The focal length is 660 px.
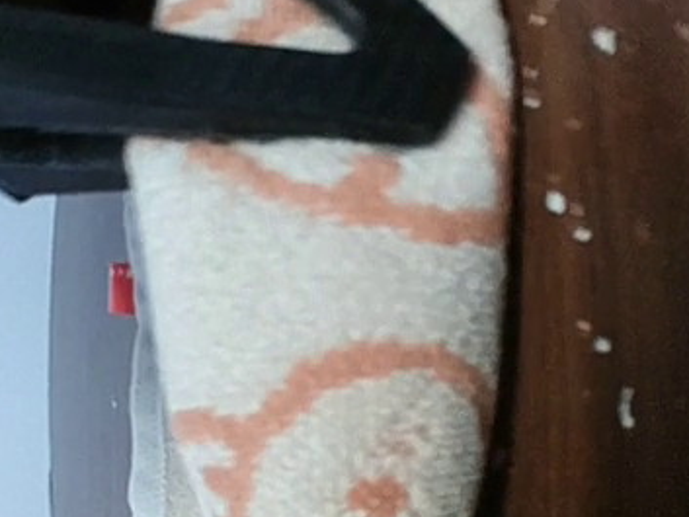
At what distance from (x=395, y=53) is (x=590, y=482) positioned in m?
0.060

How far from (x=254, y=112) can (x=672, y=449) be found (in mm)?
62

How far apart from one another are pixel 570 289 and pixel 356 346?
3.2 cm

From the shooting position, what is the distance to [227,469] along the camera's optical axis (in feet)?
0.235

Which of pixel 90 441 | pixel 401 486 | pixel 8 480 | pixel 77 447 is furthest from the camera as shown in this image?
pixel 8 480

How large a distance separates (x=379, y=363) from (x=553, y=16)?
57mm

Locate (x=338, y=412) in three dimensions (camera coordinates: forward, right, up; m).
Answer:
(0.070, -0.001, -0.017)

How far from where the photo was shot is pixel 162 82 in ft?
0.230

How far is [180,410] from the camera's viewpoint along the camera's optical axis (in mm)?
75

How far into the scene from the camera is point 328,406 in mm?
70

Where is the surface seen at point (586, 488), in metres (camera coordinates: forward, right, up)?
(0.079, 0.032, -0.030)

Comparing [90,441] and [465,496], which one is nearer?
[465,496]

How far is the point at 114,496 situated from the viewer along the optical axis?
0.299 m

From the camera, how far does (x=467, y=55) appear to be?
81 millimetres

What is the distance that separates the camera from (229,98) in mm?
71

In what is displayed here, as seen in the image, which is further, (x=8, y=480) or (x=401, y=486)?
(x=8, y=480)

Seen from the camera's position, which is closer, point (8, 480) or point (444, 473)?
point (444, 473)

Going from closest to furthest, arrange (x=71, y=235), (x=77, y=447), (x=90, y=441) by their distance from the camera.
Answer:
(x=90, y=441), (x=77, y=447), (x=71, y=235)

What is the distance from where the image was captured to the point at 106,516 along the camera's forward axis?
0.314 m

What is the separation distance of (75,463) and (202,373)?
39.0cm

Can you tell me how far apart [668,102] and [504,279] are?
3.2 cm

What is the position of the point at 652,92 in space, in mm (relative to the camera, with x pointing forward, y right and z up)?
(74, 39, 21)

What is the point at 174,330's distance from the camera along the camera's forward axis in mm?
77
